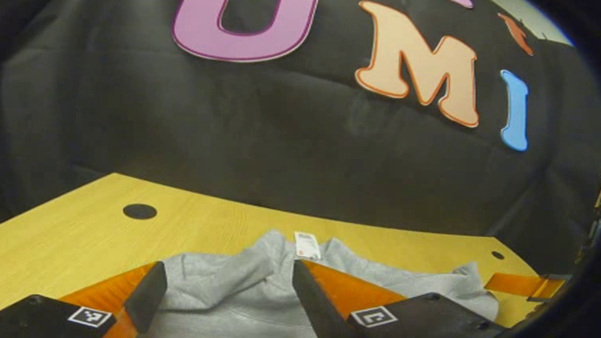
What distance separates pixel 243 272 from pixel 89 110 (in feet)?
1.566

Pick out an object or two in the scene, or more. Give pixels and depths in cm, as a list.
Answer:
- small paper-like tag (307, 245): 36.9 cm
- booth wall (203, 133): 43.7 cm

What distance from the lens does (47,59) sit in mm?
301

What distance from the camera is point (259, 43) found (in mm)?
402

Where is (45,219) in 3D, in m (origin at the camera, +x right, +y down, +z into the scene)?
(-0.310, 0.075, 0.192)

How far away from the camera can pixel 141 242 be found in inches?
10.00

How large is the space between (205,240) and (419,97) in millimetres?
489

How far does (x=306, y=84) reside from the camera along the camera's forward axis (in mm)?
436

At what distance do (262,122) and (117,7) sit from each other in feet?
1.406

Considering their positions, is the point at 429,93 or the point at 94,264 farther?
the point at 429,93

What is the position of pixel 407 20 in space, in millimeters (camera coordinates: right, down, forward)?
(245, -336, 411)

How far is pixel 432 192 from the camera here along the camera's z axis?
0.565 m

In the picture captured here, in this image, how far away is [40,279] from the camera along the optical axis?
116 millimetres

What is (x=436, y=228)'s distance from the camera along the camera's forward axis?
593 millimetres

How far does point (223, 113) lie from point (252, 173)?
0.455 ft

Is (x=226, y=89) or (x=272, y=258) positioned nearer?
(x=272, y=258)

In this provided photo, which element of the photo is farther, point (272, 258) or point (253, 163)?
point (253, 163)

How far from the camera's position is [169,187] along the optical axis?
45.5 cm
